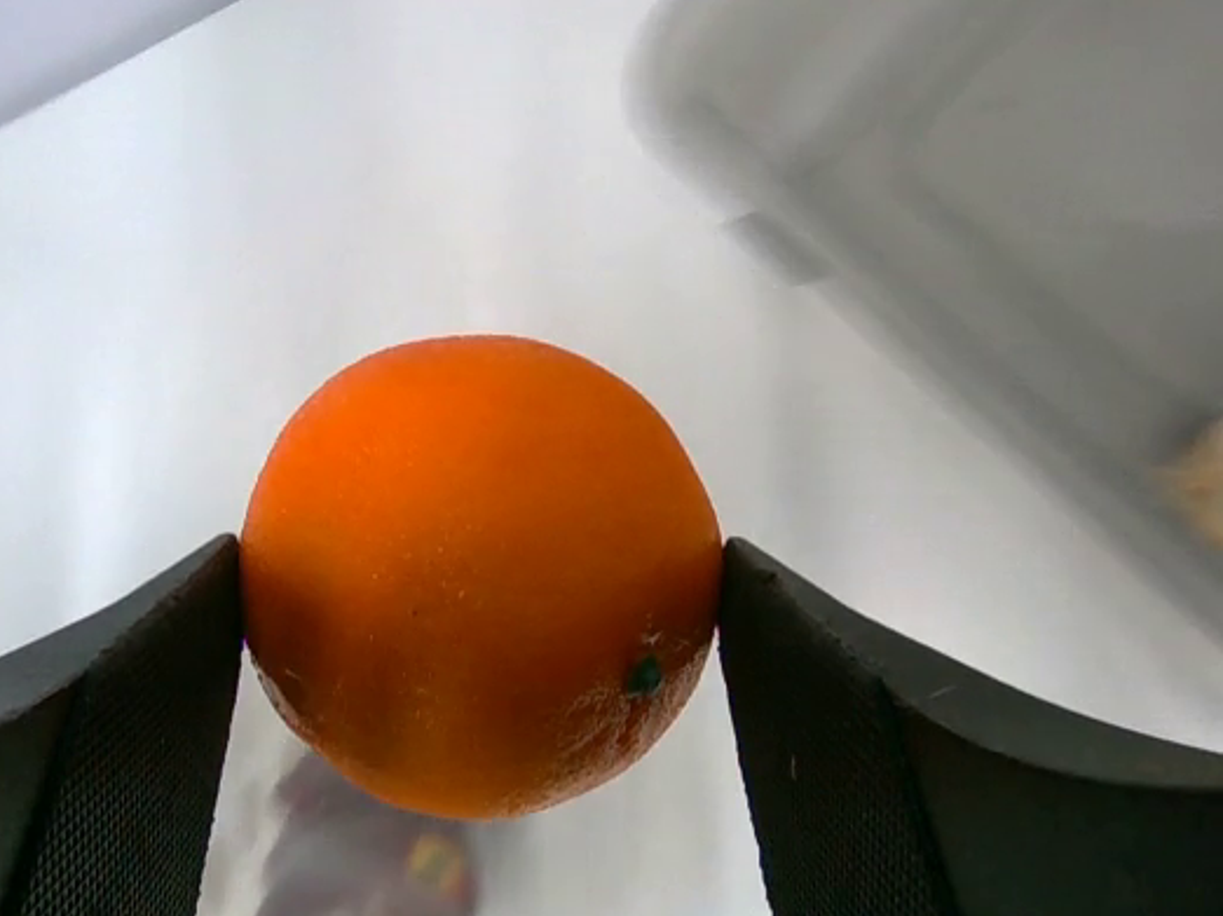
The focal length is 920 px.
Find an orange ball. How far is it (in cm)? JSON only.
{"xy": [481, 547], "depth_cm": 12.7}
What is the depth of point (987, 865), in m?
0.079
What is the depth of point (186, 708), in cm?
13.2
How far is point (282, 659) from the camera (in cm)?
13.8
